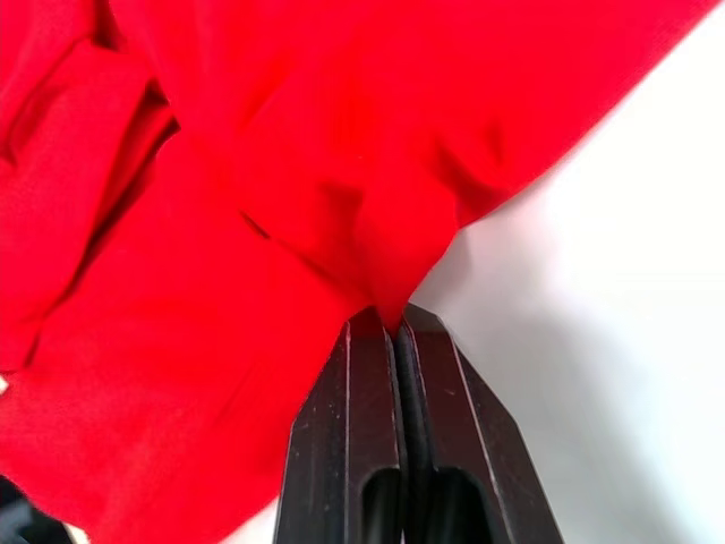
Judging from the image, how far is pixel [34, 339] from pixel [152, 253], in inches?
2 in
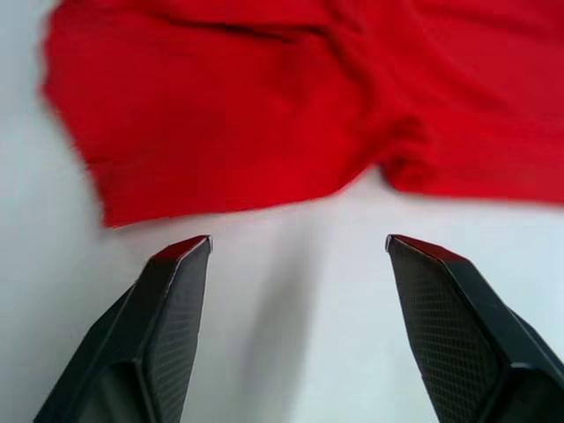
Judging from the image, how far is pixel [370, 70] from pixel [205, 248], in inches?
5 in
